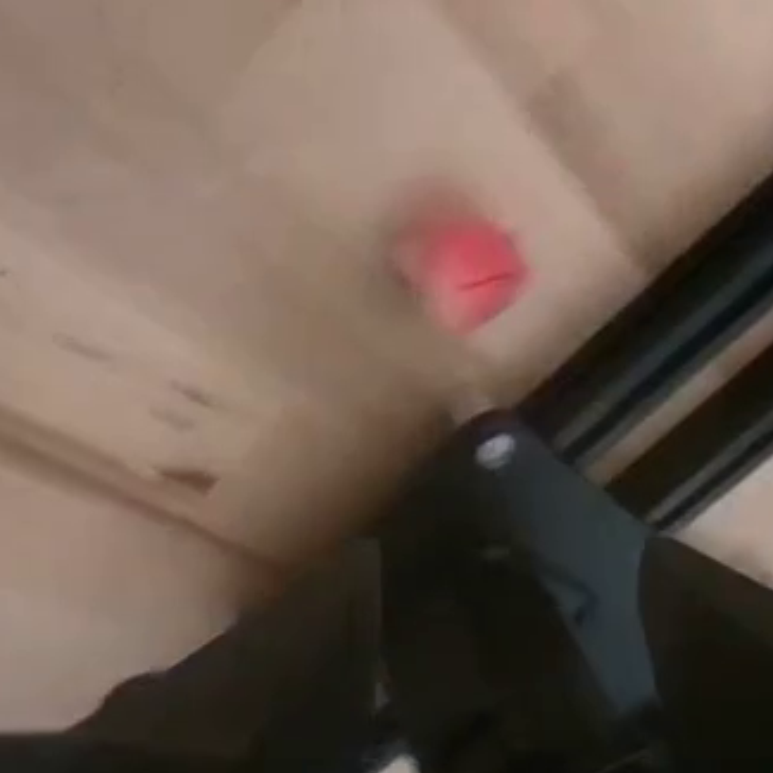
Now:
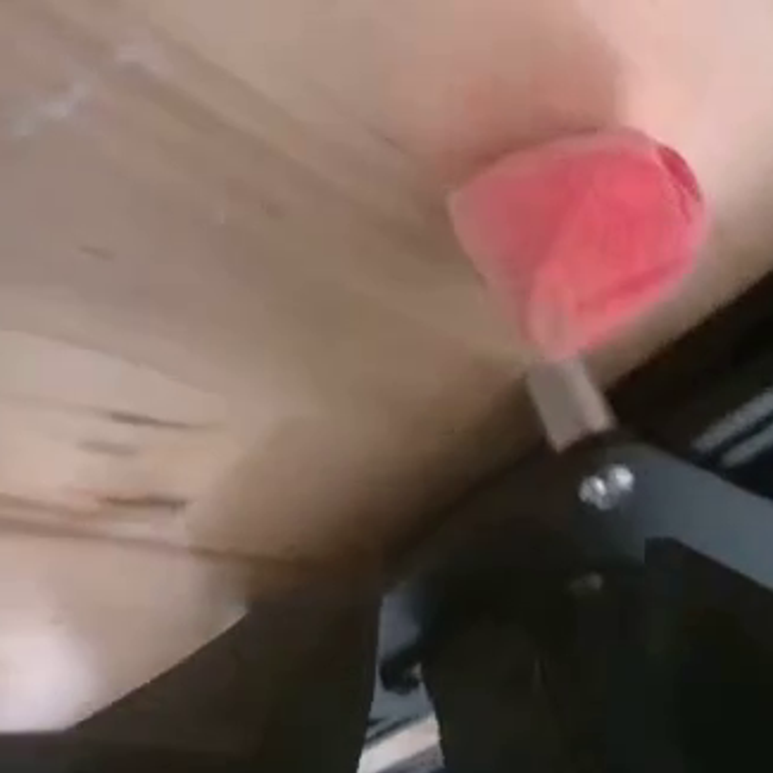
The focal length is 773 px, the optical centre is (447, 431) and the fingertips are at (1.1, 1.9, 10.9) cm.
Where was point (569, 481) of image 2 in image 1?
[469, 450]
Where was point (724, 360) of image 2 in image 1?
[563, 390]
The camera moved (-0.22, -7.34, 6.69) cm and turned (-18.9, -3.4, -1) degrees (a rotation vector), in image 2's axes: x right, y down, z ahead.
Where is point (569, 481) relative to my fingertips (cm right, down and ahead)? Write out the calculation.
Match in image 1: (469, 450)
Lens distortion: small
Without the rotation = (469, 450) rotated by (18.9, 3.4, 1) degrees = (520, 188)
Parallax in y = 188 - 481 = -293 px
Pixels from centre = 188 - 431 = -243 px
Depth = (focal length * move down - pixels from centre * move ahead) / parallax = (773 * (-7.34) - (-243) * 6.69) / (-293) = (-5673.82 - (-1625.67)) / (-293) = -4048.15 / (-293) = 13.8 cm
Right of the camera = (x - centre x) * depth / focal length = (569 - 447) * 13.8 / 773 = 2.2 cm
Down from the camera = (y - centre y) * depth / focal length = (481 - 431) * 13.8 / 773 = 0.9 cm
From the fingertips = (right, down, depth) - fingertips = (2.2, 0.9, 13.8) - (1.1, 1.9, 10.9) = (1.1, -1.0, 2.9) cm
Between the fingers? no
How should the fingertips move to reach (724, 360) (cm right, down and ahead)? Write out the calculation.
Match in image 1: (563, 390)
Lens distortion: small
Without the rotation = (563, 390) rotated by (18.9, 3.4, 1) degrees = (625, 120)
Parallax in y = 120 - 360 = -240 px
Pixels from centre = 120 - 431 = -311 px
Depth = (focal length * move down - pixels from centre * move ahead) / parallax = (773 * (-7.34) - (-311) * 6.69) / (-240) = (-5673.82 - (-2080.59)) / (-240) = -3593.23 / (-240) = 15.0 cm
Right of the camera = (x - centre x) * depth / focal length = (724 - 447) * 15.0 / 773 = 5.4 cm
Down from the camera = (y - centre y) * depth / focal length = (360 - 431) * 15.0 / 773 = -1.4 cm
From the fingertips = (right, down, depth) - fingertips = (5.4, -1.4, 15.0) - (1.1, 1.9, 10.9) = (4.3, -3.3, 4.1) cm
Between the fingers? no
